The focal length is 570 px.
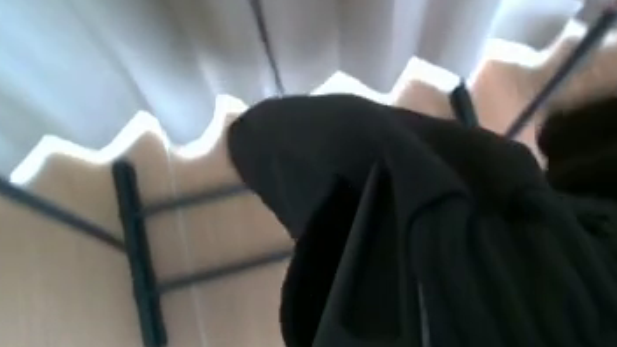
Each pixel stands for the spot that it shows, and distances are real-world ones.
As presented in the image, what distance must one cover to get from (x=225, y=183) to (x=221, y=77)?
240mm

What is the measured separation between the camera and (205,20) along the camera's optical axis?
0.943 meters

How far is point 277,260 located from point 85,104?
1.541 feet

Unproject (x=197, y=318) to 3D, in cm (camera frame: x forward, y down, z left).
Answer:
(120.0, 29.4, 22.2)

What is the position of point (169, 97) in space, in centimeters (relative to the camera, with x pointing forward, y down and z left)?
(109.6, -13.9, 24.9)

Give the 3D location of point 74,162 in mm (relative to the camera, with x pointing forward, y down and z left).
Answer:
(1310, -24, 494)

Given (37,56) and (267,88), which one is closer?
(37,56)

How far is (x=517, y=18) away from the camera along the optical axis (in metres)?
1.217

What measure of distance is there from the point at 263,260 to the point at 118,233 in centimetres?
30.8

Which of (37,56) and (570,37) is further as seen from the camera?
(570,37)

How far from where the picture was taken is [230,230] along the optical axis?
1250 mm

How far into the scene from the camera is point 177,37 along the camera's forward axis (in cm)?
98.7

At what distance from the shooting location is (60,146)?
4.207ft

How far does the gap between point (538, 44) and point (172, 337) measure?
103.0 centimetres

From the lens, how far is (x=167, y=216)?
1.263 metres

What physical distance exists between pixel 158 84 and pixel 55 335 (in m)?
0.556

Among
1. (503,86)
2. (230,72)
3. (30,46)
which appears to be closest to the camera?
(30,46)

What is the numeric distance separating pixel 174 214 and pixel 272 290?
10.38 inches

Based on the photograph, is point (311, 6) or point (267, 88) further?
point (267, 88)

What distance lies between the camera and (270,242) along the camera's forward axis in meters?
1.239

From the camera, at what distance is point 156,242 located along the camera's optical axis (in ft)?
4.105

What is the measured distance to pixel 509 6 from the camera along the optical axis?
1.187 m

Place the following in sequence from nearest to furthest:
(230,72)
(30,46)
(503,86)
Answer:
(30,46)
(230,72)
(503,86)
